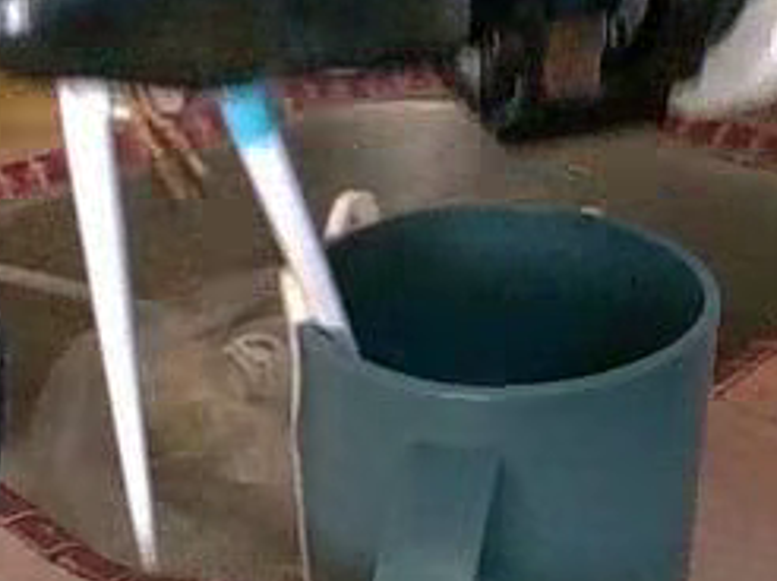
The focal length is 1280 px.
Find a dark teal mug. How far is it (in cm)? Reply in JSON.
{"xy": [513, 475], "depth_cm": 21.2}
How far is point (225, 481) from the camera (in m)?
0.509
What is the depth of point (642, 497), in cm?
22.4
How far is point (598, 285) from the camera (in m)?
0.270
